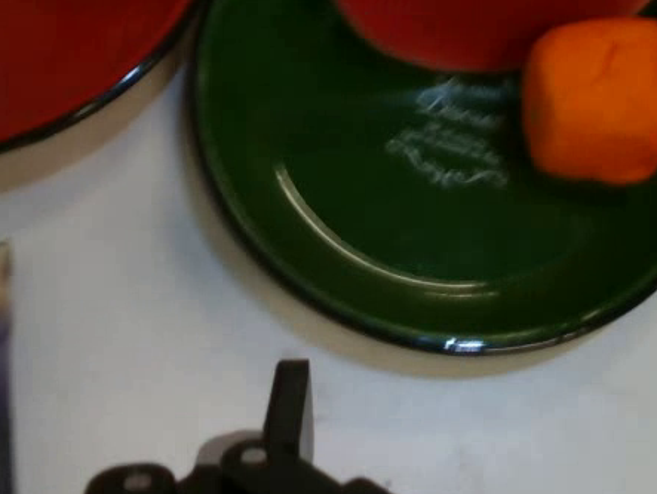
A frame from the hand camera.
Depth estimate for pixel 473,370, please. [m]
0.362 m

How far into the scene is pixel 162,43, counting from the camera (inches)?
13.9 in

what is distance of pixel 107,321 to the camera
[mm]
362 mm

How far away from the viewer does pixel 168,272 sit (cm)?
37.0 cm

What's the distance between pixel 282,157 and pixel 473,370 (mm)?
120 mm

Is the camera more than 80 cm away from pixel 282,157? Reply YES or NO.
NO

